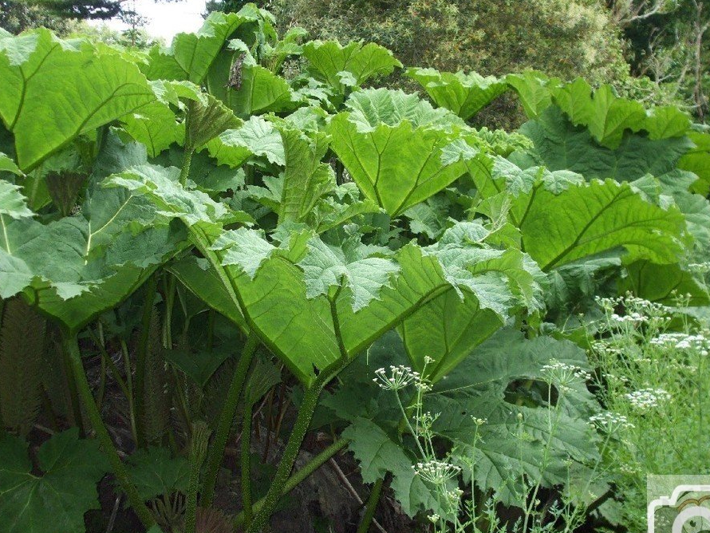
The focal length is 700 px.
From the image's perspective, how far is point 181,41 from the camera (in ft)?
7.52

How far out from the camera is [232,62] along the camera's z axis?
2450mm

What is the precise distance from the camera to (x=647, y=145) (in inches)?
107

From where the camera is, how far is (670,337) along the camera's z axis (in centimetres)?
160

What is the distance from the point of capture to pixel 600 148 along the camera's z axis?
2.74m

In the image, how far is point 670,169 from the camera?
2.72 m

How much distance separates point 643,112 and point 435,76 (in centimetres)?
81

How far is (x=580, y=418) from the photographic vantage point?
177 centimetres

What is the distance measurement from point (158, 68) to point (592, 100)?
5.19ft

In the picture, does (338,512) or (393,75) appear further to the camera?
(393,75)

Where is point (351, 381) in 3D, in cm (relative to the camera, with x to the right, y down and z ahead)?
(-1, 28, 172)

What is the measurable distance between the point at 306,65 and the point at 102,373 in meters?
1.83

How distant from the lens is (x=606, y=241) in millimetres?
2206

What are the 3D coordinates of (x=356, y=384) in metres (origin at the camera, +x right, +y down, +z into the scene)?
(0.00, 0.28, 1.69)

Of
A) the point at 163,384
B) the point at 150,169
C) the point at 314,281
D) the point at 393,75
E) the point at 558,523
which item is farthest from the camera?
the point at 393,75

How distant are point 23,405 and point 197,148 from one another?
2.41 feet

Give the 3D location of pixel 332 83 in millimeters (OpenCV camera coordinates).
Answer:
(-96, -773, 2973)

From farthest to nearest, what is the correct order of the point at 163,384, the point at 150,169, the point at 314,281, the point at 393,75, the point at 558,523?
the point at 393,75 → the point at 558,523 → the point at 163,384 → the point at 150,169 → the point at 314,281

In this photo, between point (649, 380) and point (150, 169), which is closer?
point (150, 169)

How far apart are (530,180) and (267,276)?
0.97 m

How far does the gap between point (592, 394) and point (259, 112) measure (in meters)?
1.51

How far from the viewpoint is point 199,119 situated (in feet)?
5.32

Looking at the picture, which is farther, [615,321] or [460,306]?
[615,321]
